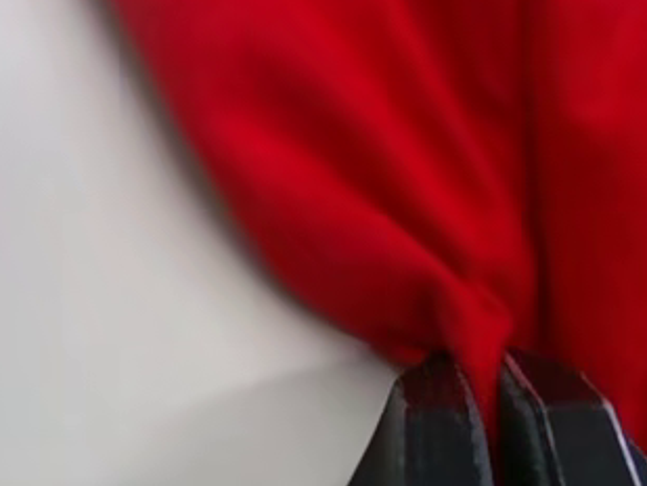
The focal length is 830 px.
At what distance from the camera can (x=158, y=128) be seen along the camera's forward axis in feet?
0.349

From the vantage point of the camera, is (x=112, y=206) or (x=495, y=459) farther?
(x=112, y=206)

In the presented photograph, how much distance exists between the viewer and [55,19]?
114mm

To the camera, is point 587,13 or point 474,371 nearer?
point 474,371

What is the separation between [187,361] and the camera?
94 mm

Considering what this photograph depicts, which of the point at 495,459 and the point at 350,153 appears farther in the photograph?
the point at 350,153

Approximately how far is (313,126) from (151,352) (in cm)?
3.3

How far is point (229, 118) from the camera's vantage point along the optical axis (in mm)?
102

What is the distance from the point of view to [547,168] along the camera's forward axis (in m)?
0.104

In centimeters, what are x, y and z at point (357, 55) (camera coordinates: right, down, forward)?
(0.5, -2.5, 11.1)

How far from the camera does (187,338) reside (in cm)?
9.5

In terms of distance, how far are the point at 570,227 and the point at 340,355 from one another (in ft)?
0.107

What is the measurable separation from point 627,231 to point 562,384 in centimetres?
3.2

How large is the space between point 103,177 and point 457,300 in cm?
4.6

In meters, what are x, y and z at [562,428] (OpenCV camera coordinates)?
(0.021, 0.016, 0.069)

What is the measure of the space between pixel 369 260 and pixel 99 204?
0.111ft

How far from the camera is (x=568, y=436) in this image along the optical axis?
6.8cm

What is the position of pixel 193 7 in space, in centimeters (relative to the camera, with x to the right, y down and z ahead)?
(-1.6, -2.9, 10.6)

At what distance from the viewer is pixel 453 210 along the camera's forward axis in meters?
0.100

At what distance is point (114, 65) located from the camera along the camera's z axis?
11.0cm

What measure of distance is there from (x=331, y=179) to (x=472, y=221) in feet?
0.058
